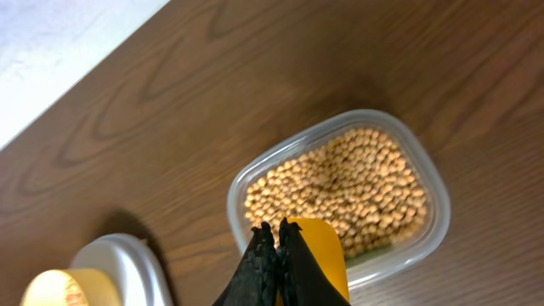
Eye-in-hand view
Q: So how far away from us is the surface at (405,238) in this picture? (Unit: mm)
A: It's 202 mm away.
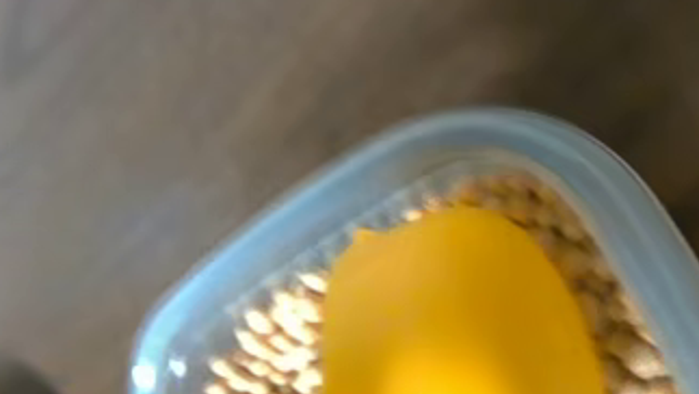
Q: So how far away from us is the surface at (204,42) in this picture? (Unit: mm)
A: It's 288 mm away.
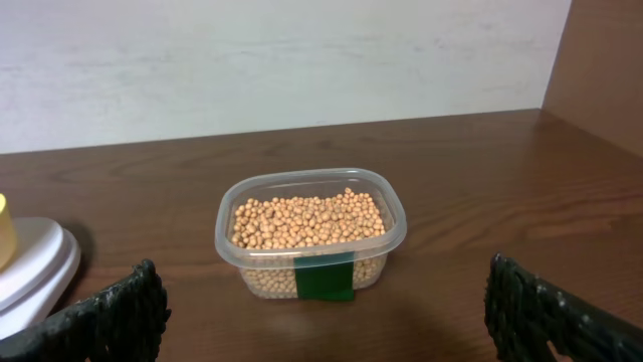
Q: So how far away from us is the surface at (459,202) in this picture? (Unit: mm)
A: It's 398 mm away.
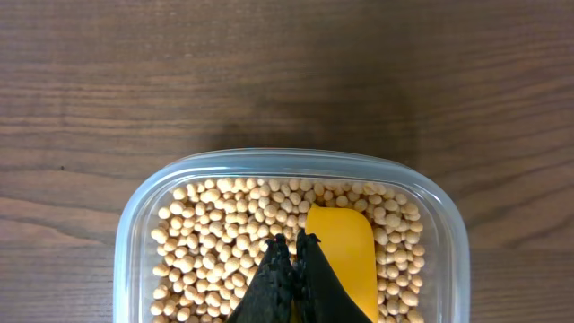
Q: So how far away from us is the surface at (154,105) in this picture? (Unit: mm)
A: It's 205 mm away.
